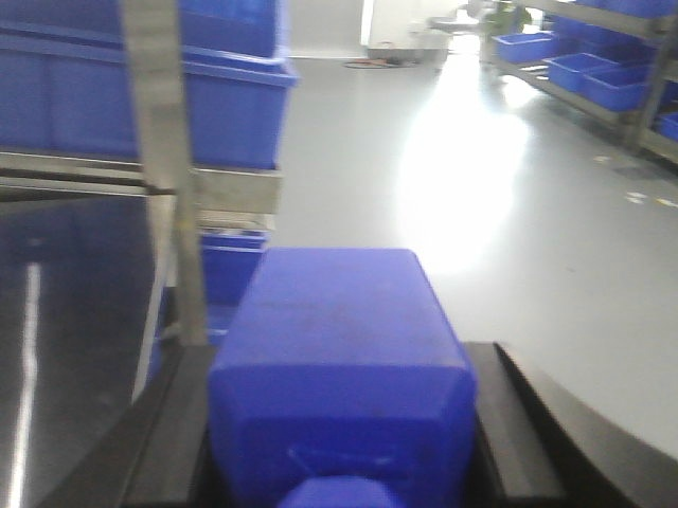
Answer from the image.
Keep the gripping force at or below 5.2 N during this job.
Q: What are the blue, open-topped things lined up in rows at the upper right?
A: They are storage bins.
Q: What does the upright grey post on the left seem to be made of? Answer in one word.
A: Metal
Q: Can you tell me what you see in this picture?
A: A blue block-like object is held up close between dark gripper fingers, with a shiny grey floor and shelves of blue bins behind it.
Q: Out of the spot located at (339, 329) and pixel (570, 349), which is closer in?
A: spot located at (339, 329)
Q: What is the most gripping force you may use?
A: The most I may use is 5.2 N.
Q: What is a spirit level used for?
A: It is used to check whether a surface is level or upright.
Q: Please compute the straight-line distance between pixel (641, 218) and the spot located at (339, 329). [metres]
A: 2.47
